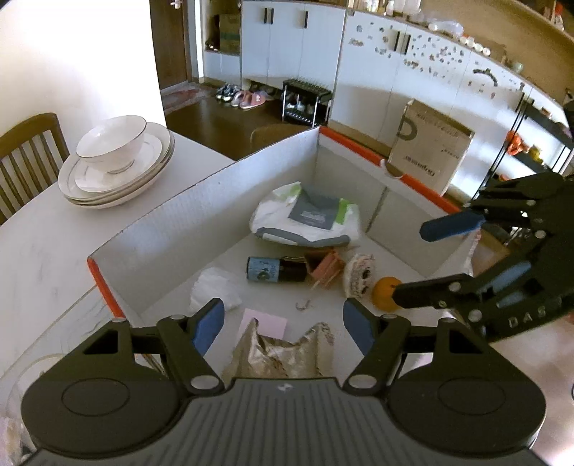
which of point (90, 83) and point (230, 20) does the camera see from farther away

Point (230, 20)

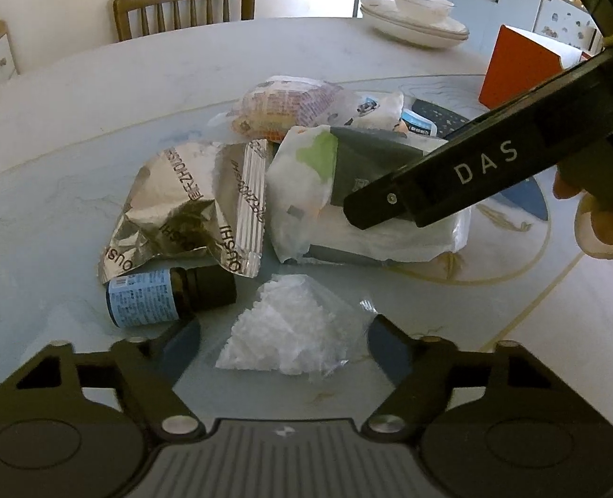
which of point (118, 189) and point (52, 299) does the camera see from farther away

Point (118, 189)

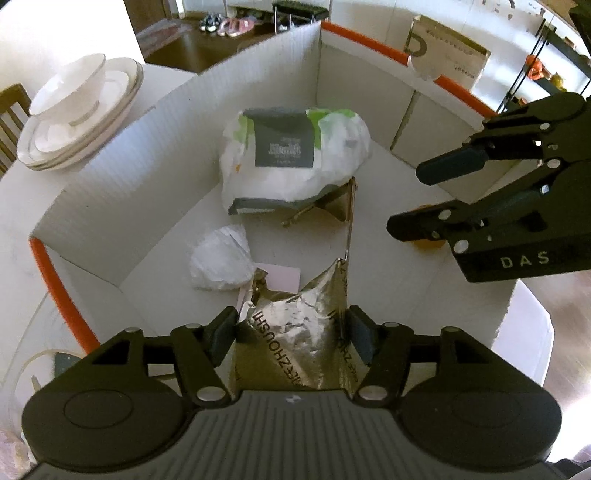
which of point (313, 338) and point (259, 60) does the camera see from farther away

Point (259, 60)

